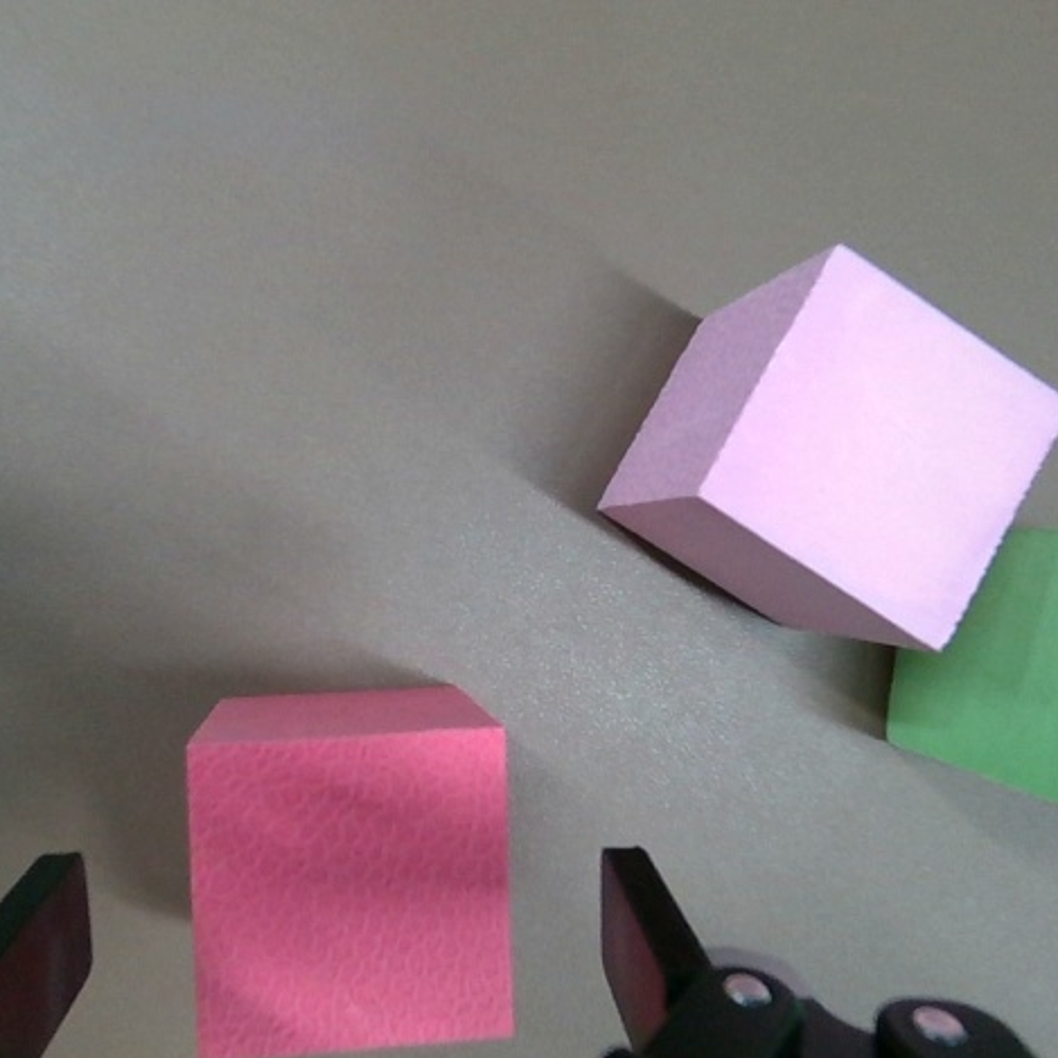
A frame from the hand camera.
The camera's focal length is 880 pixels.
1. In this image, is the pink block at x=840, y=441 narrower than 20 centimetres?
Yes.
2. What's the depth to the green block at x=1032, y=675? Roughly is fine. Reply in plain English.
The range from the camera to the green block at x=1032, y=675 is 19 centimetres.
